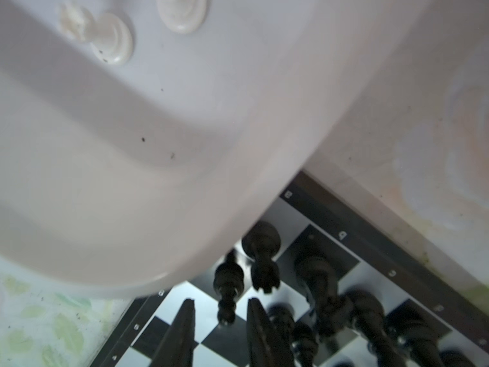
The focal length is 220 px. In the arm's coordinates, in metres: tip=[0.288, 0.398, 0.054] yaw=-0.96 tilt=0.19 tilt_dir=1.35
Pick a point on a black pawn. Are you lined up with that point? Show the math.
Black pawn: pixel (230, 273)
Going straight down, the gripper lands at: (221, 293)
Gap right in the image ≈ 0.004 m
Gap up in the image ≈ 0.004 m
Image right, in the arm's axes = (cos(yaw), sin(yaw)) = (cos(-0.96), sin(-0.96)) = (0.574, -0.819)
Image up, in the arm's axes = (-sin(yaw), cos(yaw)) = (0.819, 0.574)
Move = gap right · image right + gap up · image up = 0.004 · (0.574, -0.819) + 0.004 · (0.819, 0.574) = (0.006, -0.001) m
Goal = tip + move = (0.288, 0.398) + (0.006, -0.001) = (0.294, 0.397) m
Distance to move = √(0.006² + (-0.001)²) = 0.006 m
Lined up (within 0.02 m)? 0.006 < 0.02, so yes
